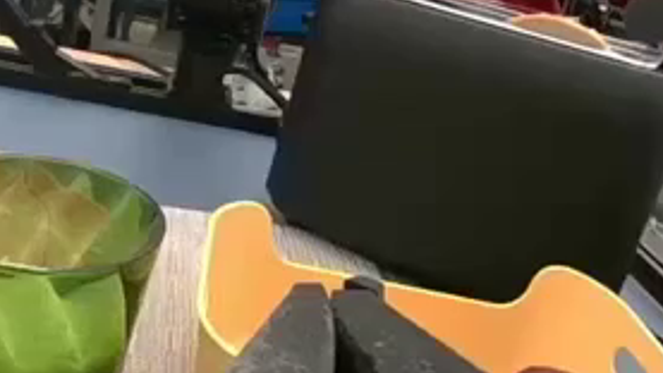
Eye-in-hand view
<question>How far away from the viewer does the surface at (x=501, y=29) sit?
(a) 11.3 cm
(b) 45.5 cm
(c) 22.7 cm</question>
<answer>(b) 45.5 cm</answer>
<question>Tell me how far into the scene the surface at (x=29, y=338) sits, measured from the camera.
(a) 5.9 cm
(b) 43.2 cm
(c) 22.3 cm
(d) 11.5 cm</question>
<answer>(c) 22.3 cm</answer>
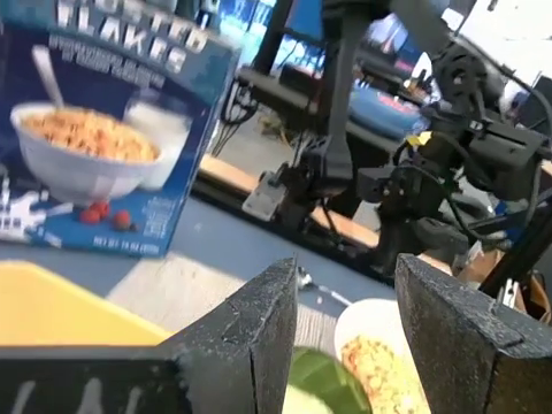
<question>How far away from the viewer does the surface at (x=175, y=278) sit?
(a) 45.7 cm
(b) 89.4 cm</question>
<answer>(a) 45.7 cm</answer>
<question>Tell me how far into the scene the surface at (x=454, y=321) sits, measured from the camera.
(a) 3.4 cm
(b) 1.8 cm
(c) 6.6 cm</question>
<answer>(c) 6.6 cm</answer>
